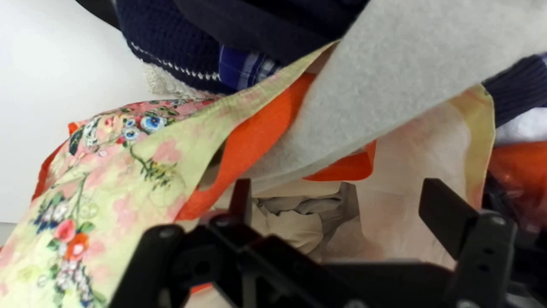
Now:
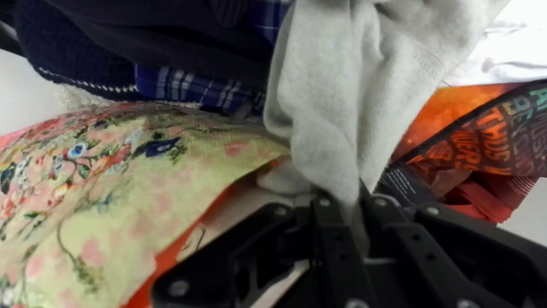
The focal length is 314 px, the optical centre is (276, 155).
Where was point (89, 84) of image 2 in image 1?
[173, 65]
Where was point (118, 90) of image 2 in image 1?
[200, 76]
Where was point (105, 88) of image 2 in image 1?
[188, 72]
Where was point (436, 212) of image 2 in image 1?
on the gripper
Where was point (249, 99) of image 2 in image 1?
hidden
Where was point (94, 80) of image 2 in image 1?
[178, 61]
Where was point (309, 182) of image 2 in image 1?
moved
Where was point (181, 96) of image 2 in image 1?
hidden
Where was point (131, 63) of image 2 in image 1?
[218, 44]
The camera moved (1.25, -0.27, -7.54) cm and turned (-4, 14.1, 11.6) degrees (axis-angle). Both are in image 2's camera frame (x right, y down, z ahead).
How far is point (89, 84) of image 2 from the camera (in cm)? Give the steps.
Match in image 1: (173, 65)
Lens distortion: small
Corrected for the turn = (173, 65) rotated by (4, -14.1, -11.6) degrees = (53, 62)
Parallax in x = 53 - 89 = -36 px
Pixels from centre = 53 - 276 = -223 px
Depth = (focal length * move right - pixels from centre * move ahead) / parallax = (314 * 1.25 - (-223) * (-7.54)) / (-36) = (392.5 - 1681.42) / (-36) = -1288.92 / (-36) = 35.8 cm
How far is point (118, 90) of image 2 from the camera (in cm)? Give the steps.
Match in image 1: (200, 76)
Lens distortion: small
Corrected for the turn = (200, 76) rotated by (4, -14.1, -11.6) degrees = (90, 70)
Parallax in x = 90 - 118 = -28 px
Pixels from centre = 90 - 276 = -186 px
Depth = (focal length * move right - pixels from centre * move ahead) / parallax = (314 * 1.25 - (-186) * (-7.54)) / (-28) = (392.5 - 1402.44) / (-28) = -1009.94 / (-28) = 36.1 cm
